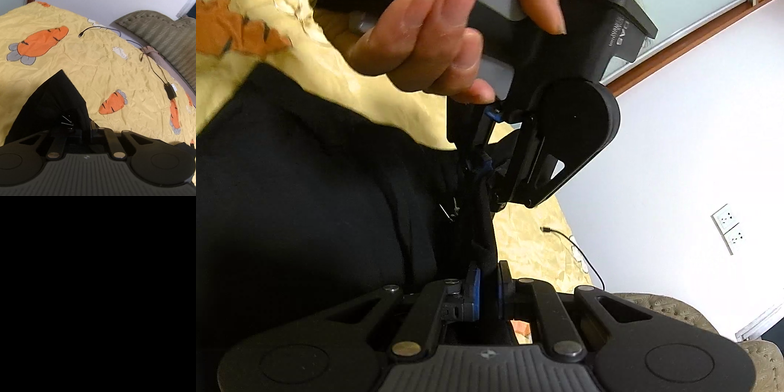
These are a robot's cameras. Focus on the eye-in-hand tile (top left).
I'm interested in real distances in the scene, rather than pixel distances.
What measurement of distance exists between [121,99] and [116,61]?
152 millimetres

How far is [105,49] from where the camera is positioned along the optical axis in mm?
377

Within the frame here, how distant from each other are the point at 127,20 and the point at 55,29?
0.655m

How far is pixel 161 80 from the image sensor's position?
505 millimetres

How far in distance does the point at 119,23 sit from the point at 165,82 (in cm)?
57.6

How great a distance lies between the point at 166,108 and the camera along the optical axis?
0.407 m

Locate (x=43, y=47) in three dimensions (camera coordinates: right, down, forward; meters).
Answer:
(-0.141, -0.135, 0.252)

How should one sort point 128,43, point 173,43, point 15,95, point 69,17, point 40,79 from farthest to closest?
point 173,43 > point 128,43 > point 69,17 > point 40,79 > point 15,95

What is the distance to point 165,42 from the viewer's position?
0.762m

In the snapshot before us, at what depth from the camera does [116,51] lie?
40.8cm

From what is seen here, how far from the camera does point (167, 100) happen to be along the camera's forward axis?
0.445 metres

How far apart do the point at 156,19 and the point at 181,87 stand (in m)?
0.556

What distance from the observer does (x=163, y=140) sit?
12.32 inches

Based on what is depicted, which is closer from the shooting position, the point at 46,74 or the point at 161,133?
the point at 46,74

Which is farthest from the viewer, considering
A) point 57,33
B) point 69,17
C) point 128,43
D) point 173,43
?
point 173,43

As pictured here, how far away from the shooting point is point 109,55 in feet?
1.215

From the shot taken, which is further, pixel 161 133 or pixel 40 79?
pixel 161 133

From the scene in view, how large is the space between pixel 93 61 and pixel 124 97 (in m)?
0.137

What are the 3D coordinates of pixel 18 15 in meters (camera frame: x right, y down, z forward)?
(-0.297, -0.327, 0.263)

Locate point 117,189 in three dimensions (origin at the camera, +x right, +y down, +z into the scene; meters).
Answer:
(0.010, 0.040, 0.036)

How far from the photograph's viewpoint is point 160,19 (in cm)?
61.9

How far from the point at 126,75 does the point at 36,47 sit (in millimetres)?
289

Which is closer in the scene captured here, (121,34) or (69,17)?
(69,17)
